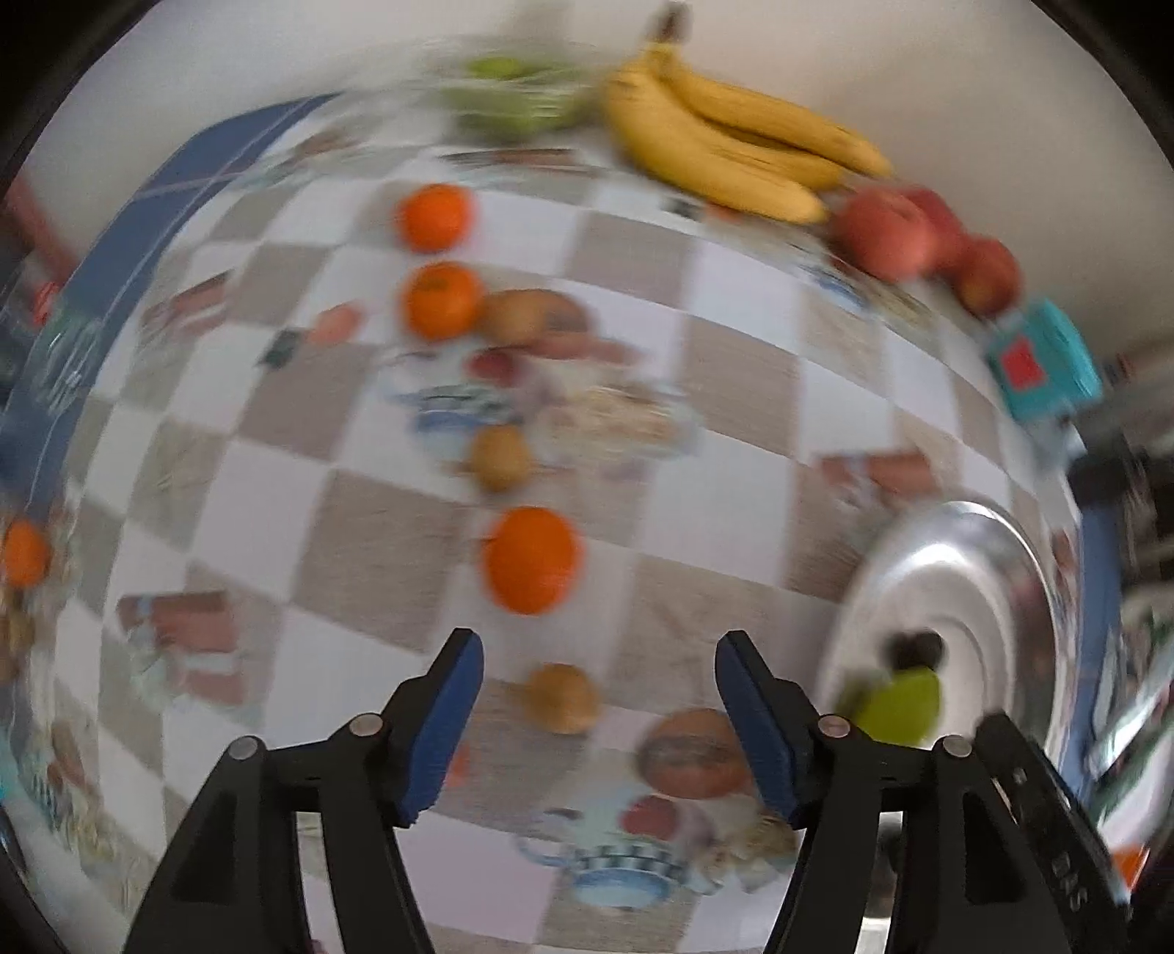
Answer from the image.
To keep a tool well away from the orange @ (532,551), on which side of the green fruit @ (899,713) should it wait, left or right in the image?
A: left
B: right
B
Which direction, left or right, is a sideways-moving arm going if it passes over the green fruit @ (899,713) before the orange @ (532,551)?
A: right
B: left
B
